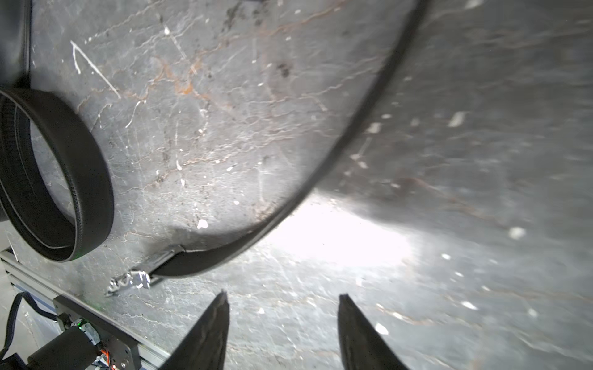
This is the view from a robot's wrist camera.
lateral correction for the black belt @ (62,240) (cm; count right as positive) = -28.4
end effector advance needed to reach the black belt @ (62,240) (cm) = 13.8
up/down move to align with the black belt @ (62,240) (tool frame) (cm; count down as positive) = 8.6
